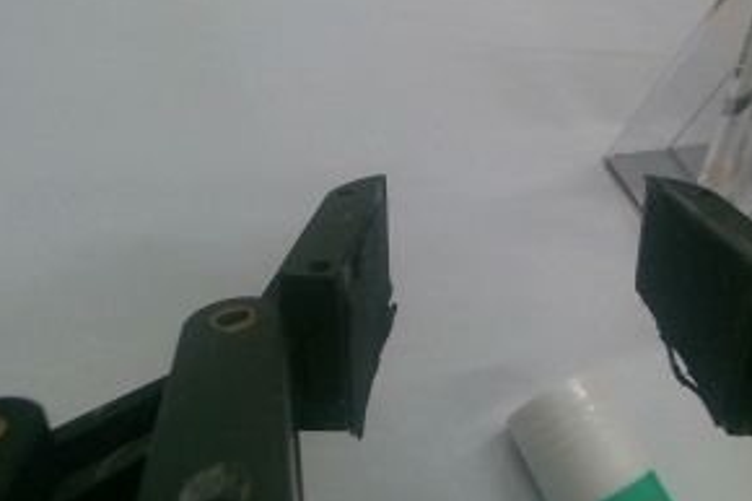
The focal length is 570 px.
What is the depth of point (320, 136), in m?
0.19
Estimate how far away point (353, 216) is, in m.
0.09
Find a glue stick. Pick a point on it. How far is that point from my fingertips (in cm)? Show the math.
Where the fingertips would meet: pixel (509, 223), depth ≈ 11.2 cm
Glue stick: pixel (579, 445), depth ≈ 12.7 cm
Ahead = object depth - fingertip depth = 12.7 - 11.2 = 1.5 cm
Right of the fingertips ≈ 1.7 cm
Down from the fingertips ≈ 5.1 cm
Straight-line distance = √(ahead² + right² + down²) = √(1.5² + 1.7² + 5.1²) = 5.6 cm
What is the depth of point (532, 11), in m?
0.31
